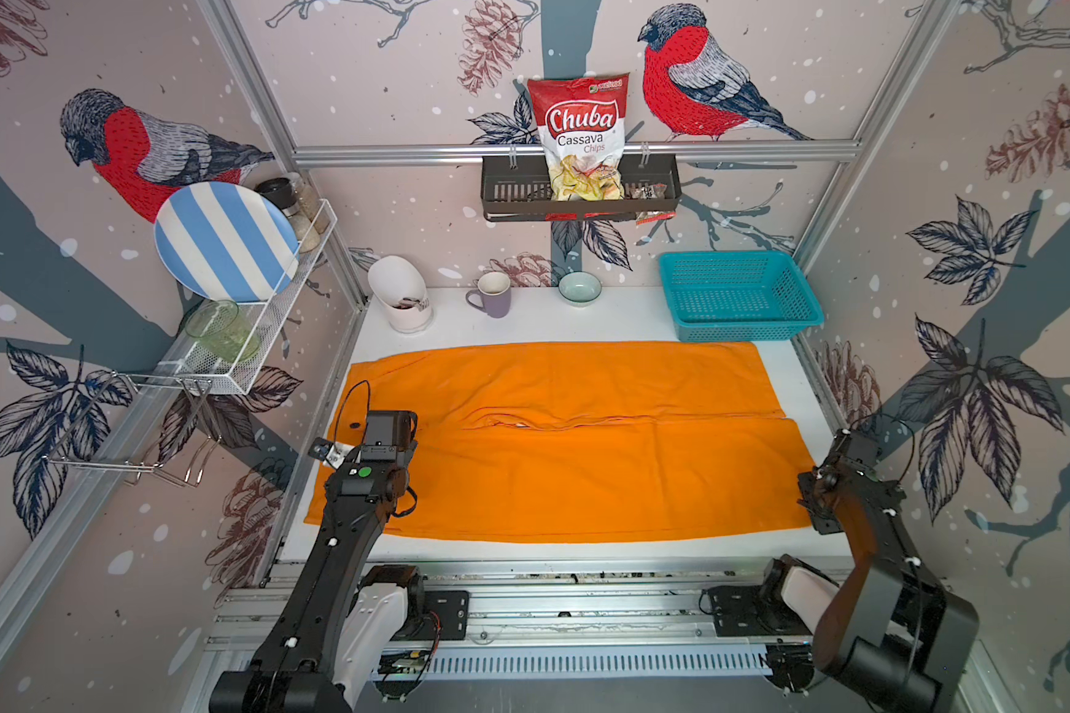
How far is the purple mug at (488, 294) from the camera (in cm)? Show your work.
Edges: (465, 294), (511, 294)
True span: about 11.9 cm
Apparent span = 511 - 465 = 46 px
Focal length: about 450 px
Depth = focal length * true span / apparent span = 450 * 11.9 / 46 = 116.4 cm
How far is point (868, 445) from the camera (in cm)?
68.3
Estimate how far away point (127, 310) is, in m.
0.621
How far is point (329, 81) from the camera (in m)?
0.857
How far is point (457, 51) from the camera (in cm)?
83.3
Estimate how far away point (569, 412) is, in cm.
99.6
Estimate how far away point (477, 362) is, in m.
1.085
